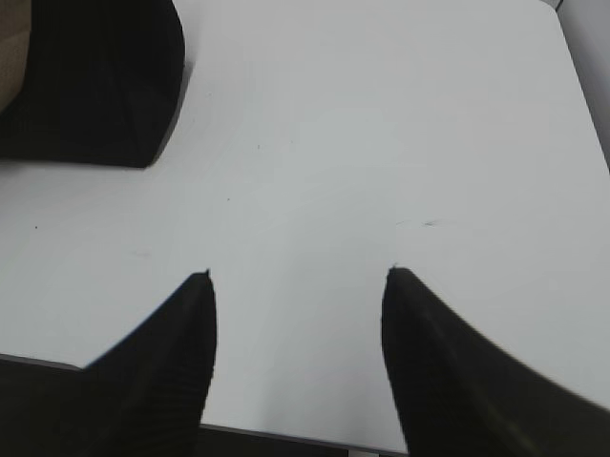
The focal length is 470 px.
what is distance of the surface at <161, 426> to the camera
77 millimeters.
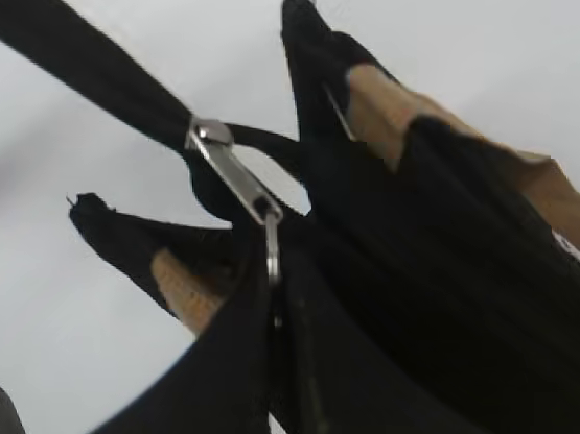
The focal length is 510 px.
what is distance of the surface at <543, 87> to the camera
303 millimeters.
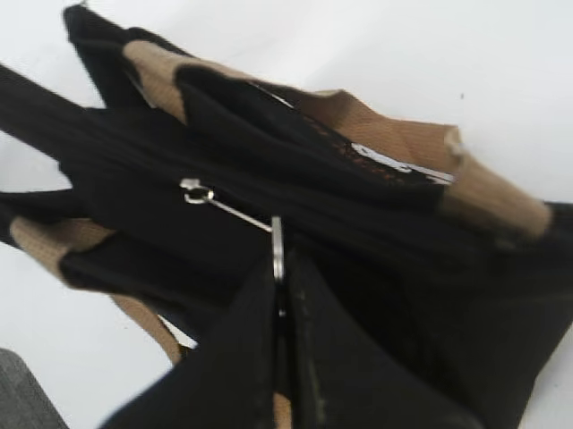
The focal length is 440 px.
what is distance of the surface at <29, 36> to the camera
473 millimeters.
